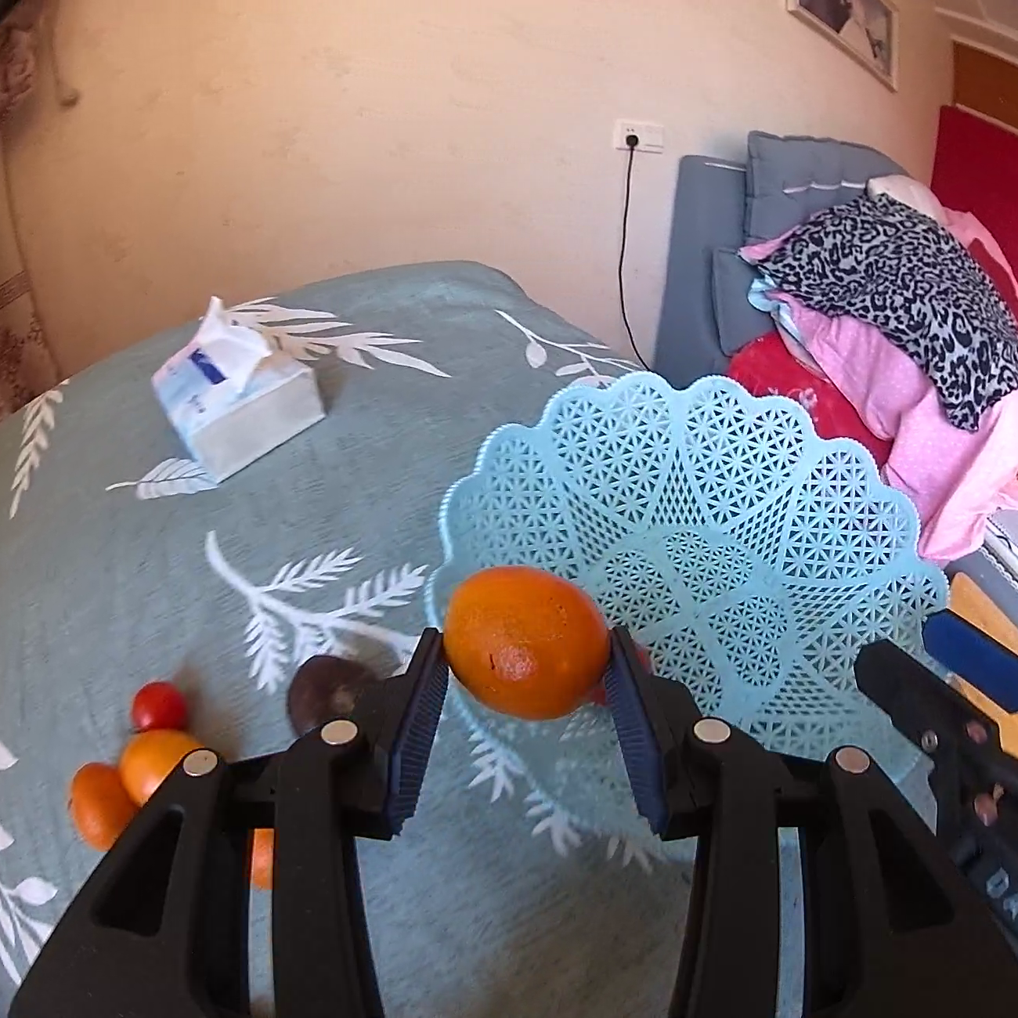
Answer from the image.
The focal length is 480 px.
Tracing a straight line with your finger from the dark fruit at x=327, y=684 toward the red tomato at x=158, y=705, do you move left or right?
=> Left
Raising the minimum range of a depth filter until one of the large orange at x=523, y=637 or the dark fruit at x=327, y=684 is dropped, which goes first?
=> The large orange
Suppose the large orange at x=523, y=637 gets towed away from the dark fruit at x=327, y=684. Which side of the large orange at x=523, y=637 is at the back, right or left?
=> Left
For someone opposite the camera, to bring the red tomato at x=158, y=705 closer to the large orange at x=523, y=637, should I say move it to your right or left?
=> Left
